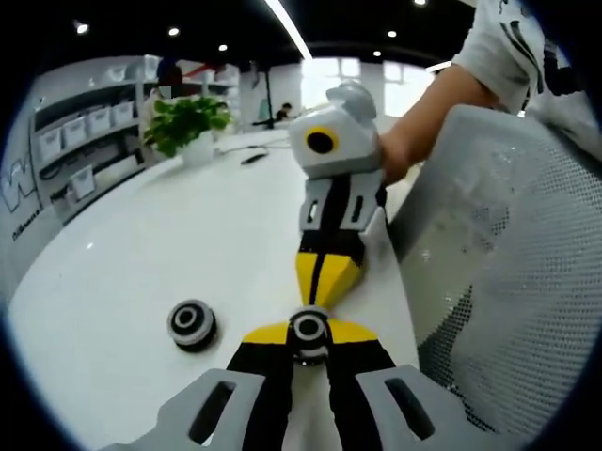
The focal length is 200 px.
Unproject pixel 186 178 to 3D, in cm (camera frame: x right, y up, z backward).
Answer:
(-37.2, 16.4, -52.8)

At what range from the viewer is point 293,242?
229 millimetres

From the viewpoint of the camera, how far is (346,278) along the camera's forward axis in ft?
0.475

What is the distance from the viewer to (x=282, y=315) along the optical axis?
0.487 ft

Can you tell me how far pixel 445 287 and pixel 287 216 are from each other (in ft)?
0.716

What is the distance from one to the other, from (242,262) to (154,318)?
113 millimetres

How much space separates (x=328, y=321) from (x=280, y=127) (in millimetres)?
3447

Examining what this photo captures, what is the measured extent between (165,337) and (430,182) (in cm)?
31.1

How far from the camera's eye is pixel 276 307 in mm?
156

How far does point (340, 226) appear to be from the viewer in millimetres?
157

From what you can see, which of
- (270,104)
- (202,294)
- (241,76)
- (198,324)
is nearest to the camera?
(198,324)

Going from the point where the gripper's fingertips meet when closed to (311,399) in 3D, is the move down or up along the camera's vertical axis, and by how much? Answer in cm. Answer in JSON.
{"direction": "down", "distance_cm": 4.5}

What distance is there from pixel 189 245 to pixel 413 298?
28.5cm

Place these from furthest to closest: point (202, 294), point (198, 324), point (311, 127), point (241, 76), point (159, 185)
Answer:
point (241, 76), point (159, 185), point (202, 294), point (311, 127), point (198, 324)

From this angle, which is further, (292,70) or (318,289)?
(292,70)

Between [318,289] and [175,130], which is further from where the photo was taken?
[175,130]

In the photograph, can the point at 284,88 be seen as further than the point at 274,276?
Yes

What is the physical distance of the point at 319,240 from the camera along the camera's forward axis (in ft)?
0.538

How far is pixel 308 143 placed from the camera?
0.156m

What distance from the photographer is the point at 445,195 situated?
0.565 feet

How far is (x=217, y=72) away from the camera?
2740 millimetres

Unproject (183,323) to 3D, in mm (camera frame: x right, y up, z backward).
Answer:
(-91, -68, -117)

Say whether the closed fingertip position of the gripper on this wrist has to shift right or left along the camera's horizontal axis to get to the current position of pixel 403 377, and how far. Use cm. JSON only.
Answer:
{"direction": "right", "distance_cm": 2.9}

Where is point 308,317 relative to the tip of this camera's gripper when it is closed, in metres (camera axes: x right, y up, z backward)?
(-0.002, 0.001, -0.012)

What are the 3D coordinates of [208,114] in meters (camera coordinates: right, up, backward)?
(-0.347, 0.418, -0.558)

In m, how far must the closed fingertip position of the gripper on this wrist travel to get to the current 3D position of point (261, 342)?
0.043

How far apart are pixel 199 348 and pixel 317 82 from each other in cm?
529.4
